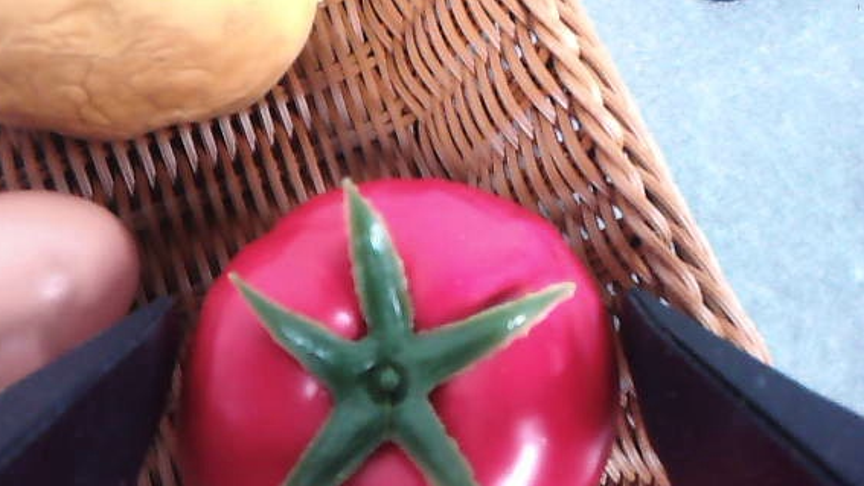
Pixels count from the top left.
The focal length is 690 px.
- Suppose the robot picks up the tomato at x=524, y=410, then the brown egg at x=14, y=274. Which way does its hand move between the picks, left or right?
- Left
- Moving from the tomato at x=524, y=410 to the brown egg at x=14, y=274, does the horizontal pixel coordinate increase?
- No
